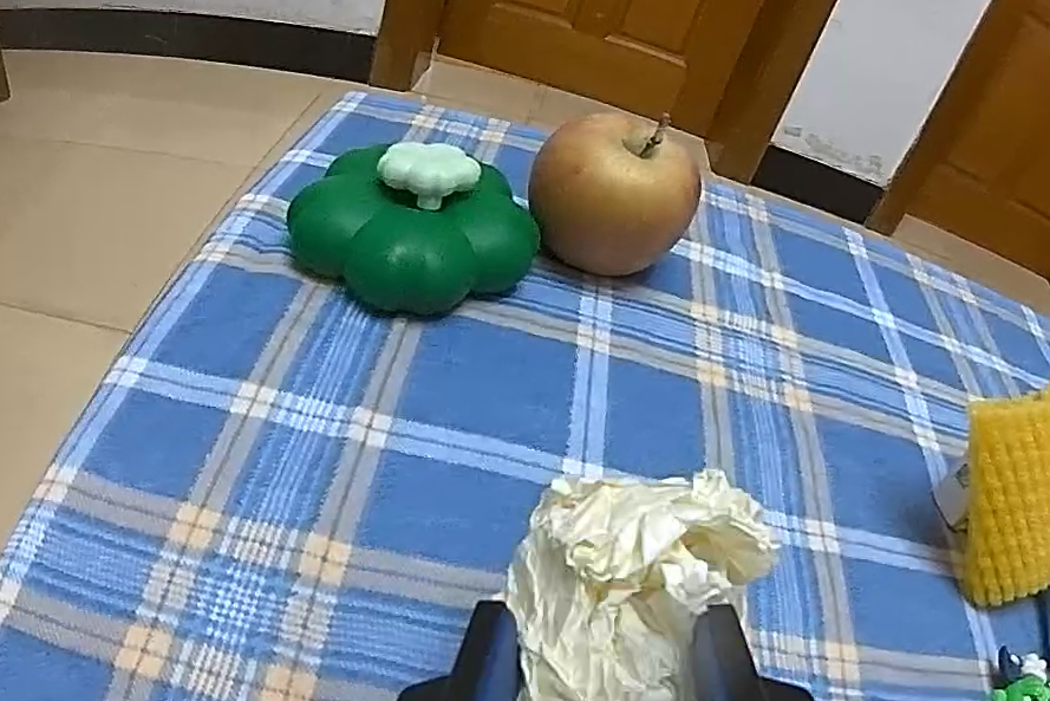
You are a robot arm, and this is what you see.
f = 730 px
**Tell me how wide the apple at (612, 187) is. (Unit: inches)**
3 in

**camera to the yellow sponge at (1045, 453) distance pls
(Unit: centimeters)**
22 cm

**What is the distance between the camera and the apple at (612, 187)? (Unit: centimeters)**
26 cm

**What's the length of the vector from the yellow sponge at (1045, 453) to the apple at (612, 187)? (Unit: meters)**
0.19 m

